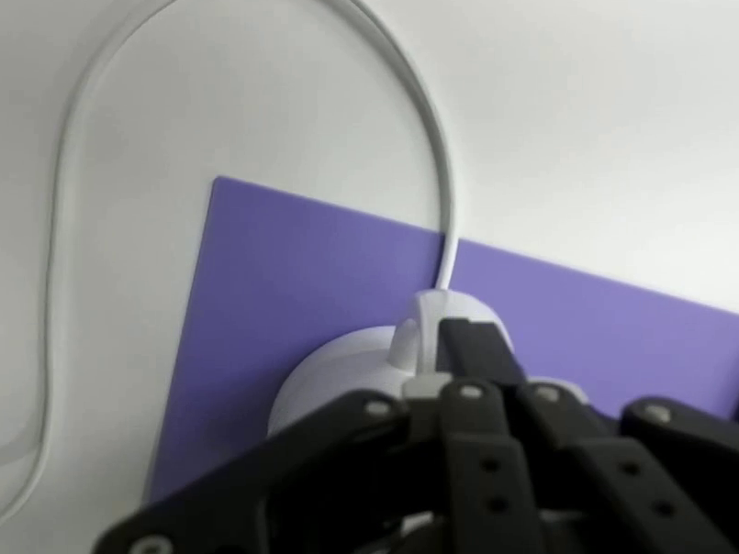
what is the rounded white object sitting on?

it's sitting on a flat purple mat.

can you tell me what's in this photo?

a black gripper reaches over a rounded white object with a white cord, which sits on a purple mat on a white surface.

How far does the point @ (340, 372) lie from the point of view of this shot in cm?

about 32.2 cm

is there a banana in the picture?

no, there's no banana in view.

